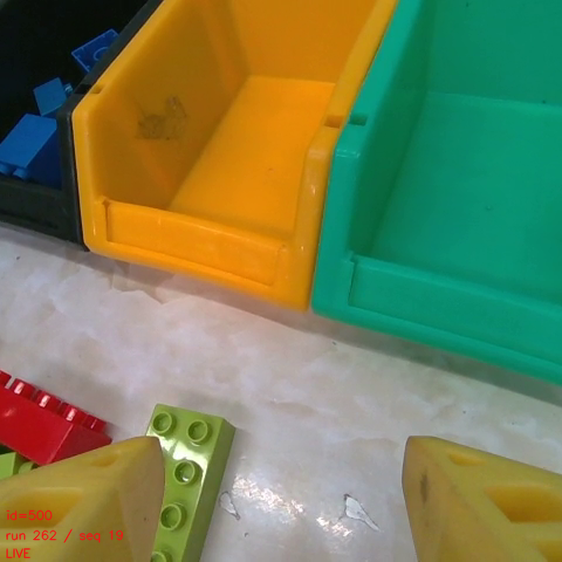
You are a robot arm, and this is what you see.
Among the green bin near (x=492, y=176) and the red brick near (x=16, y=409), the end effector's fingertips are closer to the red brick.
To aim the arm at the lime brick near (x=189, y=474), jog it 36 millimeters to the left and 72 millimeters down.
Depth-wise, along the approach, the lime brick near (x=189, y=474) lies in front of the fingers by 60 millimeters.
